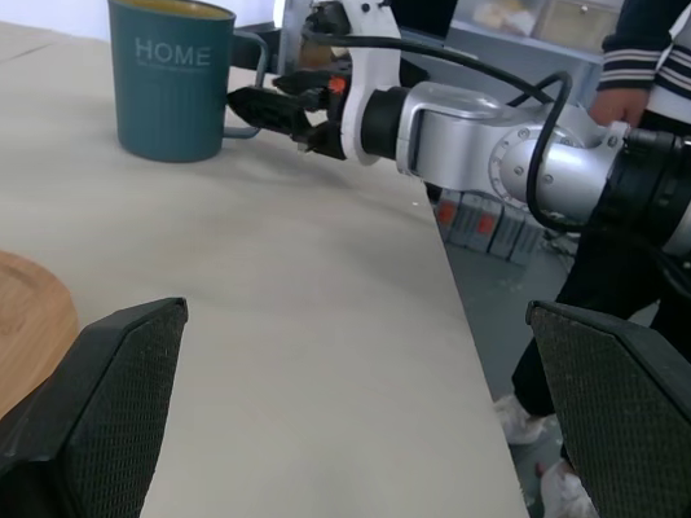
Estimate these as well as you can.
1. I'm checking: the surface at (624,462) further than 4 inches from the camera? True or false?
false
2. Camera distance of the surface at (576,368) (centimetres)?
8.6 centimetres
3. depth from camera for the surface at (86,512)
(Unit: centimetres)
5.8 centimetres
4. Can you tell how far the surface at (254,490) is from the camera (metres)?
0.162 metres
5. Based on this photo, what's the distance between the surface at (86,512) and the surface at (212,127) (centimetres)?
33.4 centimetres
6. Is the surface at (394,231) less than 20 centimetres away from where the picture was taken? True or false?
false
